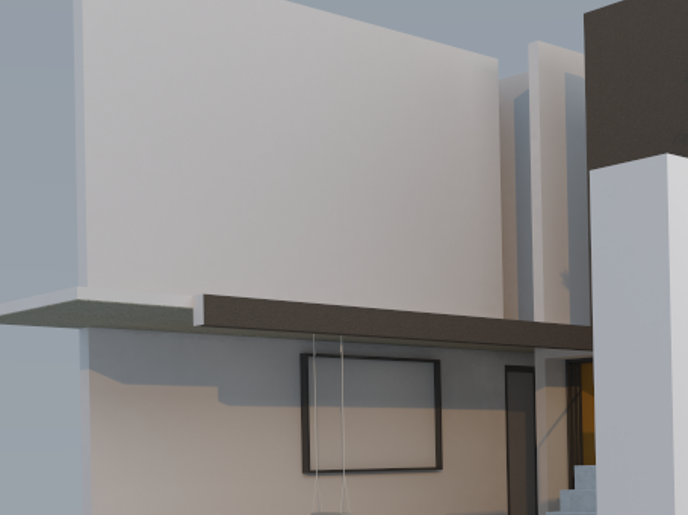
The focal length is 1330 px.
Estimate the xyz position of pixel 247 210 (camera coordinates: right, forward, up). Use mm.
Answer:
(-988, 14185, 469)

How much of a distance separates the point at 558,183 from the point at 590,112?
1.33 m

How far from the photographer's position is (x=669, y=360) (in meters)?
6.23

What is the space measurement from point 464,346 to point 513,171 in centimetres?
296

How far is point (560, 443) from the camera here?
1556cm

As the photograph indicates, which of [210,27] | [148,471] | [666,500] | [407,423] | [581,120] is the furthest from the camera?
[581,120]

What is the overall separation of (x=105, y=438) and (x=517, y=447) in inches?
224

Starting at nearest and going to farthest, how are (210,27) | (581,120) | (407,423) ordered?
(210,27), (407,423), (581,120)

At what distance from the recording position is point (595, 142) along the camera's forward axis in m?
14.9

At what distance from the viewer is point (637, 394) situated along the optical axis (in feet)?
20.9

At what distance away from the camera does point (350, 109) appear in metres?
15.2

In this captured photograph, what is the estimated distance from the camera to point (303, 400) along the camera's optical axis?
1425cm

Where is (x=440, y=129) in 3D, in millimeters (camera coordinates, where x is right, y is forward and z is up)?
(1153, 16092, 1504)

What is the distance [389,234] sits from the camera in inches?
605

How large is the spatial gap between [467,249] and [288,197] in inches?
105

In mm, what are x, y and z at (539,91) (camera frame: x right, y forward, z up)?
(2311, 16045, 1954)

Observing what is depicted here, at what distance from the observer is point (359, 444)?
578 inches

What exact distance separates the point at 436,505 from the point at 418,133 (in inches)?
170

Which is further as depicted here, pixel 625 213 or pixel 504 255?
pixel 504 255

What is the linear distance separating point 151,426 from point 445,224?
4.64 metres

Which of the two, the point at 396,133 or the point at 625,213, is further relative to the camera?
the point at 396,133

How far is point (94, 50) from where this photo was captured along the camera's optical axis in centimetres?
1333
